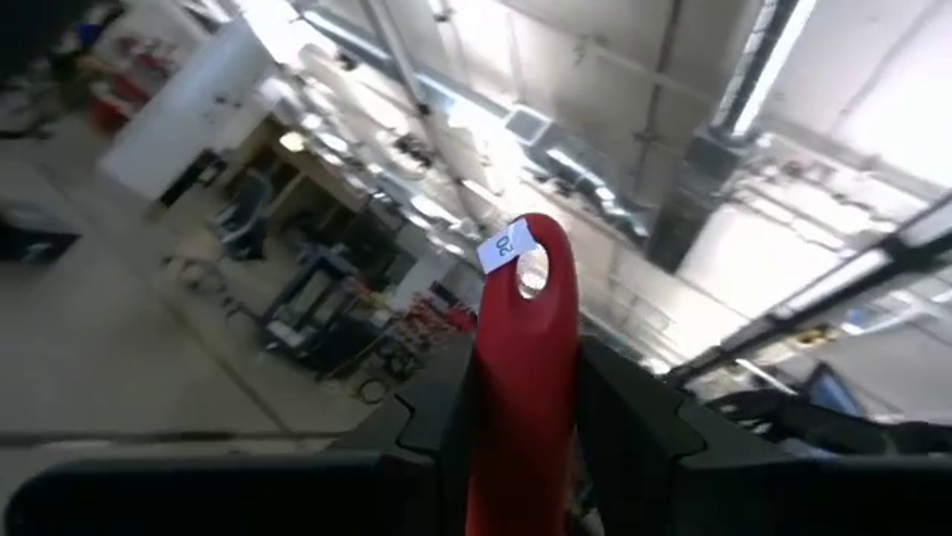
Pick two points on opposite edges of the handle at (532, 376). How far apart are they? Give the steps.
True span ≈ 1.8 cm
Edge pixels: (480, 373), (574, 379)
Apparent span = √((574 − 480)² + (379 − 373)²) = 94 px
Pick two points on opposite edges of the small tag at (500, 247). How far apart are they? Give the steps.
True span ≈ 1.2 cm
Edge pixels: (481, 258), (529, 232)
Apparent span = √((529 − 481)² + (258 − 232)²) = 55 px
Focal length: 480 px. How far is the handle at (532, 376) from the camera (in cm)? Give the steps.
Depth = focal length × true span ÷ apparent span = 480 × 1.8 ÷ 94 = 9.2 cm
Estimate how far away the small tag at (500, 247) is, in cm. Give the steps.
Depth = focal length × true span ÷ apparent span = 480 × 1.2 ÷ 55 = 10.5 cm
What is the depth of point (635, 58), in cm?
291.7
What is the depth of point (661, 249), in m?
3.907
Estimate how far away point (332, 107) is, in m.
5.085
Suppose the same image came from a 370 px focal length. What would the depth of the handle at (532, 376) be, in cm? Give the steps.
Depth = focal length × true span ÷ apparent span = 370 × 1.8 ÷ 94 = 7.1 cm
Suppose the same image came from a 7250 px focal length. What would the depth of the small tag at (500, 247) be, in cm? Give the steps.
Depth = focal length × true span ÷ apparent span = 7250 × 1.2 ÷ 55 = 158.2 cm
